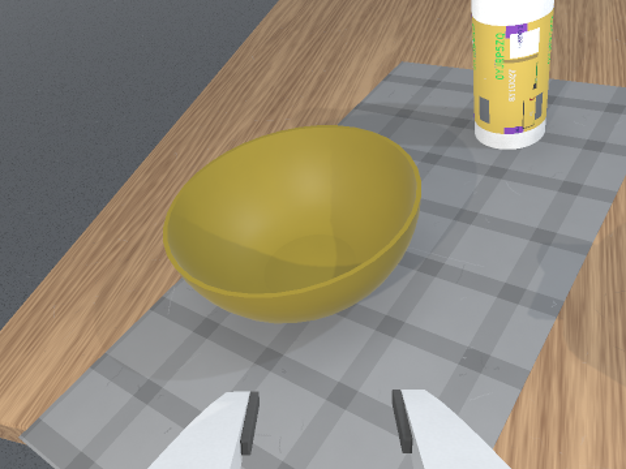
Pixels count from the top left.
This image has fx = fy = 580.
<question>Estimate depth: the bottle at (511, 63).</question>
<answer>Roughly 427 millimetres from the viewpoint.</answer>
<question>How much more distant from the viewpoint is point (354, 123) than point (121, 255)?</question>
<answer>76 millimetres.</answer>
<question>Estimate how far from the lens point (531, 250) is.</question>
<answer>Roughly 392 millimetres from the viewpoint.</answer>
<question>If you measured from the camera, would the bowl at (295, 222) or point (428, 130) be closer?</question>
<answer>The bowl at (295, 222) is in front.</answer>
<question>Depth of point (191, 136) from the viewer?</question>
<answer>It's roughly 605 millimetres from the lens.</answer>
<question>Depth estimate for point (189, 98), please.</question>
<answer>Roughly 2712 millimetres.</answer>
